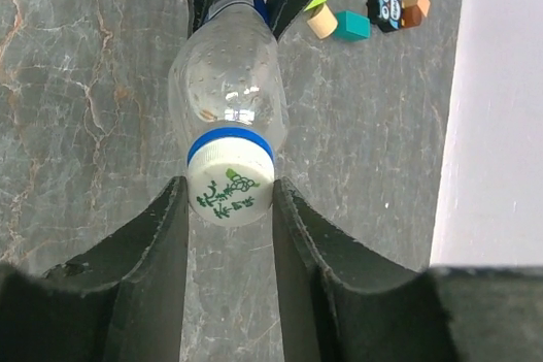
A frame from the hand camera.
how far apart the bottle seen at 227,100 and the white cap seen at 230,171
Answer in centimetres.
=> Somewhere around 3.9 cm.
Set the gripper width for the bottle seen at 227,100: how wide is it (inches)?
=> The bottle seen at 227,100: about 2.0 in.
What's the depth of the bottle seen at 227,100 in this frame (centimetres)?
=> That's 17.6 cm.
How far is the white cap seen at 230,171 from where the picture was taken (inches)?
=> It's roughly 5.8 in from the lens.
